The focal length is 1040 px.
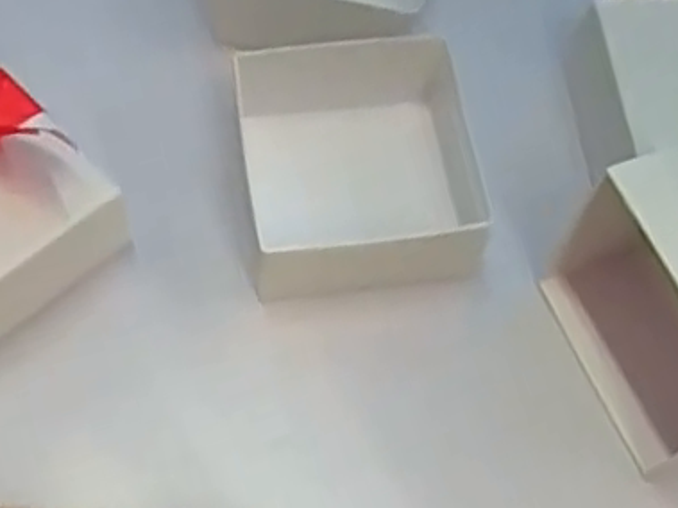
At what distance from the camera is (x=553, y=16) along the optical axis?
1.191 ft

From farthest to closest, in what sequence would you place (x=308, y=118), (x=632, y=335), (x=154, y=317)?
(x=308, y=118), (x=154, y=317), (x=632, y=335)

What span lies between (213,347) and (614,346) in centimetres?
11.4

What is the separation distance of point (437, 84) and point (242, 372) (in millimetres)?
111

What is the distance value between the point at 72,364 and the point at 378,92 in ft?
0.426

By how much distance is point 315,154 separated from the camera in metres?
0.335

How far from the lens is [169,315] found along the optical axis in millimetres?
308

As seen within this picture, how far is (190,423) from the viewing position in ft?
0.963

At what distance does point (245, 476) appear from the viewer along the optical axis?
289 millimetres

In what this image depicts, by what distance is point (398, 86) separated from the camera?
0.336 meters

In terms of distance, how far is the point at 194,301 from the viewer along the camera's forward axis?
0.310 m

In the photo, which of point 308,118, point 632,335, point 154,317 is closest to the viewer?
point 632,335

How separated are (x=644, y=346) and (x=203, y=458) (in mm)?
124

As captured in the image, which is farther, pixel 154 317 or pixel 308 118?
pixel 308 118

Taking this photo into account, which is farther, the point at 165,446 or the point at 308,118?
the point at 308,118

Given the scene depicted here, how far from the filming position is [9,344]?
29.9 centimetres

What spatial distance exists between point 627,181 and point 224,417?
0.420ft

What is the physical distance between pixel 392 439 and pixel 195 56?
0.145 m

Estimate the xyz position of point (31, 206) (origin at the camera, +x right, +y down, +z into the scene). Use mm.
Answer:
(-84, -13, 283)

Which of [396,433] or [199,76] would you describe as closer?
[396,433]

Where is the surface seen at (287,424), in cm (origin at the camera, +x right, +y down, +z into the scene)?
(-1.5, 4.9, 29.6)

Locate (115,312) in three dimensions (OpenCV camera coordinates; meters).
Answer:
(-0.067, 0.017, 0.309)

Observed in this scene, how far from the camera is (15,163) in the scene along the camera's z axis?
0.290 m
